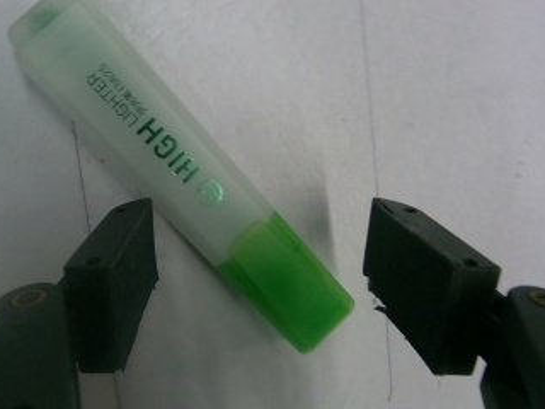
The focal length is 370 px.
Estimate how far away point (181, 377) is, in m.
0.121
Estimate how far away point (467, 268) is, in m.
0.066
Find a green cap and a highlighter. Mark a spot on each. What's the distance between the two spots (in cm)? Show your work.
Green cap: at (275, 270), depth ~ 10.5 cm
Highlighter: at (80, 63), depth ~ 9.2 cm
Offset in the image plane ~ 7.3 cm
Depth offset = 10.5 - 9.2 = 1.3 cm
Distance = sqrt(offset in the image plane**2 + depth offset**2) = sqrt(7.3**2 + 1.3**2) = 7.4 cm
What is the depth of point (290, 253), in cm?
10.6
